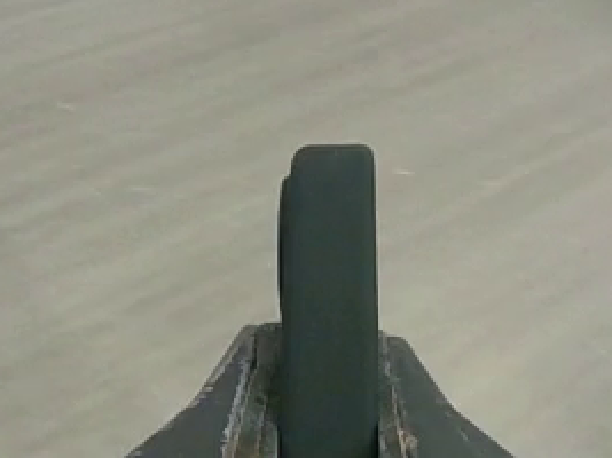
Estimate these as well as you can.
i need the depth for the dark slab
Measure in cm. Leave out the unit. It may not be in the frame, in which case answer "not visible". 11.8
